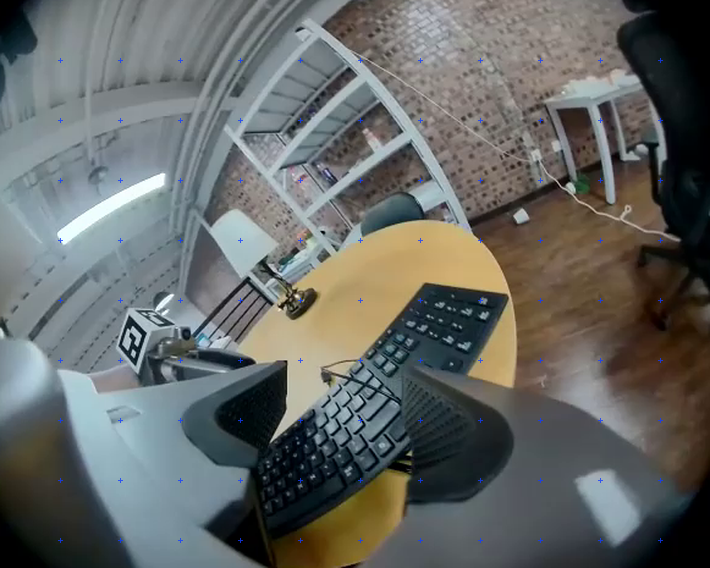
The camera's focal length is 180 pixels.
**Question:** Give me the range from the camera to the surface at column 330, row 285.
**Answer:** 0.63 meters

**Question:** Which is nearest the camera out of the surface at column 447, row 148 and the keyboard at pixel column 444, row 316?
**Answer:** the keyboard at pixel column 444, row 316

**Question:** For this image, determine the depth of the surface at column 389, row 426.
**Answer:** 0.15 meters

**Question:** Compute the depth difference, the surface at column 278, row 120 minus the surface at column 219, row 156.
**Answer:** -0.60 meters

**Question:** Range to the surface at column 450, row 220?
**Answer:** 1.46 meters

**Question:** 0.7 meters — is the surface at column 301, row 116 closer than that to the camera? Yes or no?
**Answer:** no

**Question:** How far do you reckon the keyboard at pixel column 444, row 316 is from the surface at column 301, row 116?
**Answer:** 2.17 meters

